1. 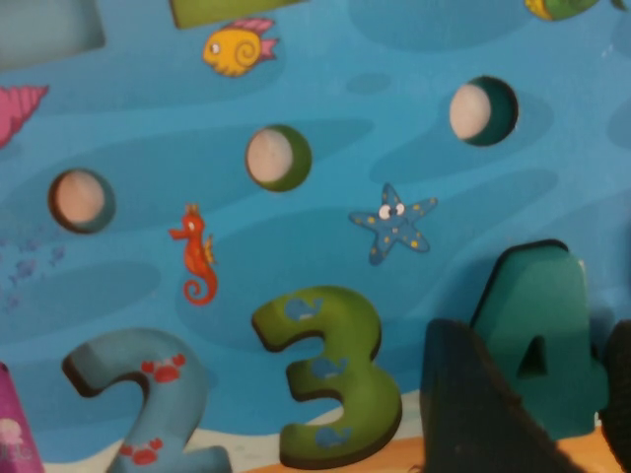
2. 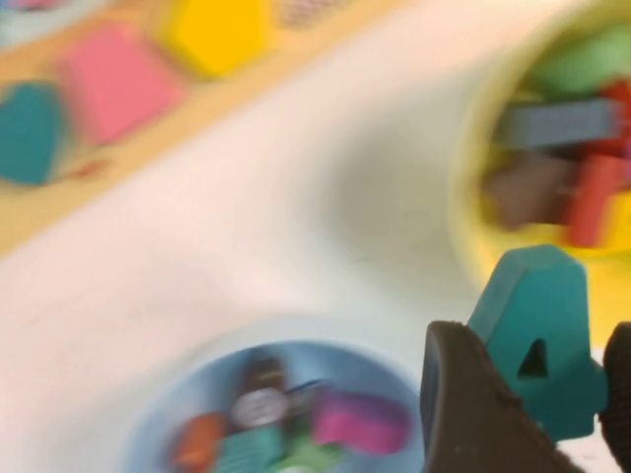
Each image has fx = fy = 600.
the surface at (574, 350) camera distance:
112 millimeters
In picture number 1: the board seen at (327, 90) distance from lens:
95 millimeters
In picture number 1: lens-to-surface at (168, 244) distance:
99 millimeters
